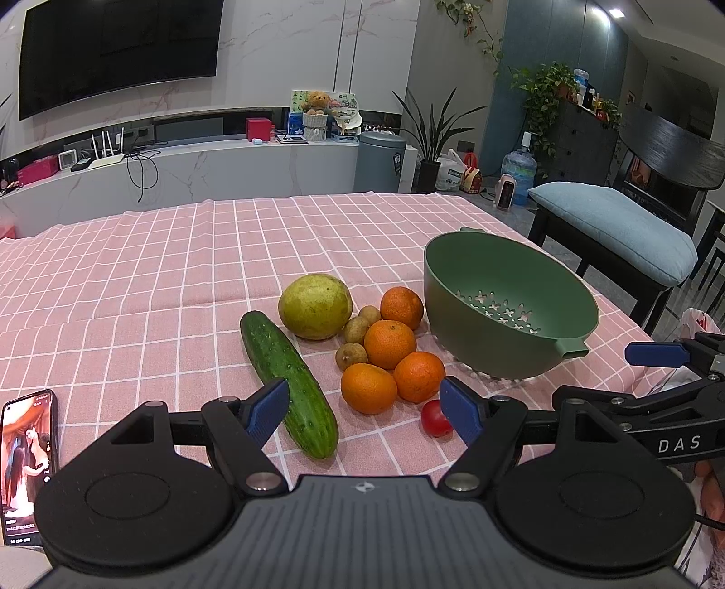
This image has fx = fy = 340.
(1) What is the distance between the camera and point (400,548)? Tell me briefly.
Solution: About 4.4 cm from the camera.
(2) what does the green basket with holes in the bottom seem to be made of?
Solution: looks like plastic
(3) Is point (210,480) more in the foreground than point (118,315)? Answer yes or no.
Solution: Yes
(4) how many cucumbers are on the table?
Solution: just one
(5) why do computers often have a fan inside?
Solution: the fan moves air over the hot parts so they don't overheat.
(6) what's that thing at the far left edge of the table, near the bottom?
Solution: it's a smartphone with its screen on.
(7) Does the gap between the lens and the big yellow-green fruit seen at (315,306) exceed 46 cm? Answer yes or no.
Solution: No
